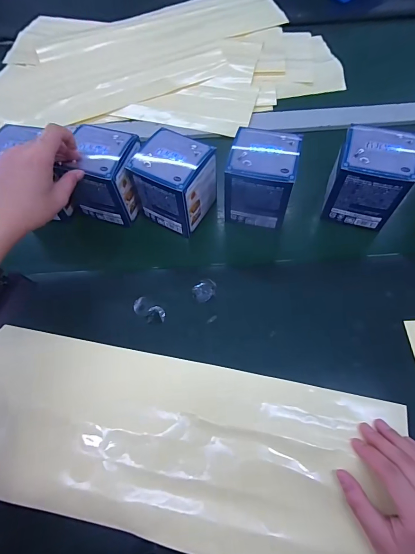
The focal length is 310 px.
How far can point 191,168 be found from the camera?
35.1 centimetres

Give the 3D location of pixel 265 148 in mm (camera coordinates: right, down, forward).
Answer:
(68, -150, 362)

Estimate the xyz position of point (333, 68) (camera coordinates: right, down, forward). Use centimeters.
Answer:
(22.4, -36.9, 55.0)

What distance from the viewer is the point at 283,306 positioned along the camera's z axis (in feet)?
1.239

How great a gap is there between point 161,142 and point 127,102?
9.30 inches

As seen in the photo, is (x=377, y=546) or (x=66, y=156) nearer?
(x=377, y=546)

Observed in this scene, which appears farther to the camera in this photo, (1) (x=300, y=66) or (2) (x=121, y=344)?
(1) (x=300, y=66)

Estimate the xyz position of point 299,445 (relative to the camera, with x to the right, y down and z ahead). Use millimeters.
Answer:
(90, 166, 295)

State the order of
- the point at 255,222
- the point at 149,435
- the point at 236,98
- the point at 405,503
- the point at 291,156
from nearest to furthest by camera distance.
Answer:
the point at 405,503 < the point at 149,435 < the point at 291,156 < the point at 255,222 < the point at 236,98

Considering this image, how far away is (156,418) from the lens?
31.3 centimetres

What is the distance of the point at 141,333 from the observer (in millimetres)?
364

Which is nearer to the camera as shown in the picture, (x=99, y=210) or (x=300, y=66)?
(x=99, y=210)

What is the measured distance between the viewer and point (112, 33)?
605 millimetres

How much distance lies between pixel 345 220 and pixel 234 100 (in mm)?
292

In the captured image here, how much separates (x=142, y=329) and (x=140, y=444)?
12.4cm

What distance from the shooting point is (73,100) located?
556 millimetres

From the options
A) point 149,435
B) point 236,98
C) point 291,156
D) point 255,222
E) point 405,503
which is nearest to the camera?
point 405,503

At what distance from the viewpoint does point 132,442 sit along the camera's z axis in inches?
11.92

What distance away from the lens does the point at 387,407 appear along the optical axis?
12.31 inches

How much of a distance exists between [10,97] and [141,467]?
24.78 inches

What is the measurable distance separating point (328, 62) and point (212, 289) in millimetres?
488

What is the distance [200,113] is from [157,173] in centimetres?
23.9

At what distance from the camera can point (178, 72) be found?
0.560 meters
